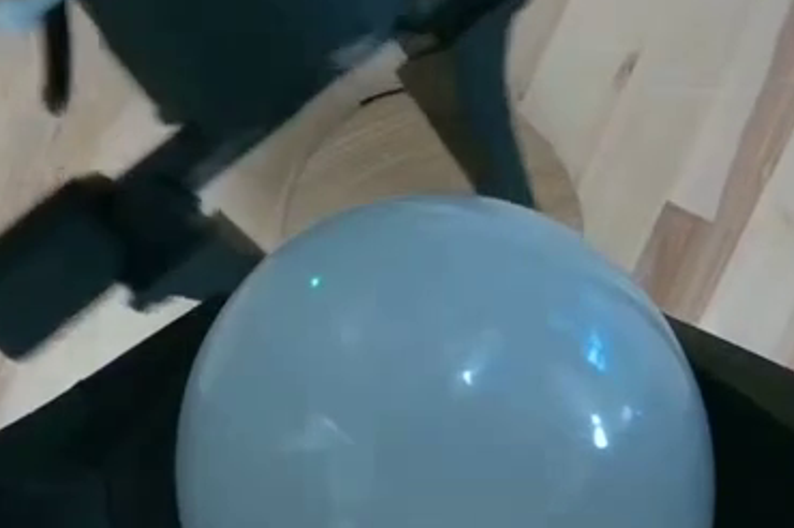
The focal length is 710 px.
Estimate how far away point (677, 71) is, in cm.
36.2
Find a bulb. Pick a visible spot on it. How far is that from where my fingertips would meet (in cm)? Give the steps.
Where the fingertips would meet: at (438, 331), depth ≈ 10.9 cm
Bulb: at (447, 449), depth ≈ 7.3 cm
Forward = object depth − fingertip depth = 7.3 − 10.9 = -3.6 cm
Right of the fingertips ≈ -0.3 cm
Down from the fingertips ≈ 0.6 cm
Distance = √(forward² + right² + down²) = √((-3.6)² + (-0.3)² + 0.6²) = 3.7 cm
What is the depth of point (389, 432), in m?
0.07
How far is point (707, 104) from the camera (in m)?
0.36
